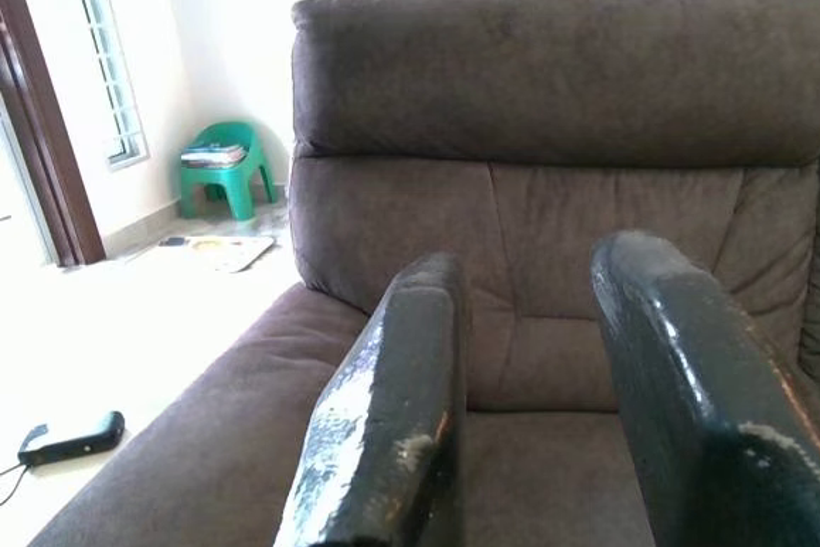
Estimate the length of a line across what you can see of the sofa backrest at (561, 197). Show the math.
Actual size ~ 68.8 cm
Endpoints: (290, 203), (815, 193)
Apparent size = sqrt((815 - 290)**2 + (203 - 193)**2) = 525 px
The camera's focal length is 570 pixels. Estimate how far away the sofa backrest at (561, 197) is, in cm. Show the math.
Distance from the camera = focal length * actual size / apparent size = 570 * 68.8 / 525 = 74.7 cm
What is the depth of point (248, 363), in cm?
62.1
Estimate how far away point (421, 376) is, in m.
0.061
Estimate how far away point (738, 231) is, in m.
0.717
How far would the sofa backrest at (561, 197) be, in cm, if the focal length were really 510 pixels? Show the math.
Distance from the camera = focal length * actual size / apparent size = 510 * 68.8 / 525 = 66.8 cm
